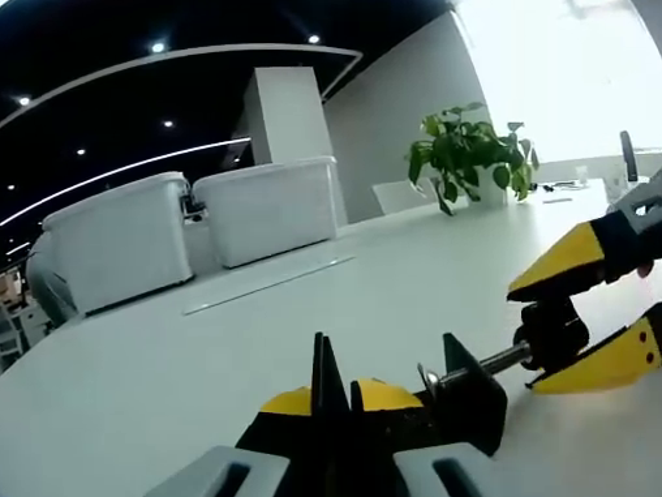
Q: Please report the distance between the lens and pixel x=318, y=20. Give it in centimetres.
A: 225.1 cm
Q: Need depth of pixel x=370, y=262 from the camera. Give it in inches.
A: 17.0 in
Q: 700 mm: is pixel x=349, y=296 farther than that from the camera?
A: no
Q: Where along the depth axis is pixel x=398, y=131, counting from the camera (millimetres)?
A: 2973 mm
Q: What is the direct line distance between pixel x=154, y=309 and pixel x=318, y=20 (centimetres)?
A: 320.4 cm
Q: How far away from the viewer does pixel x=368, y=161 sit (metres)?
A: 3.592 m
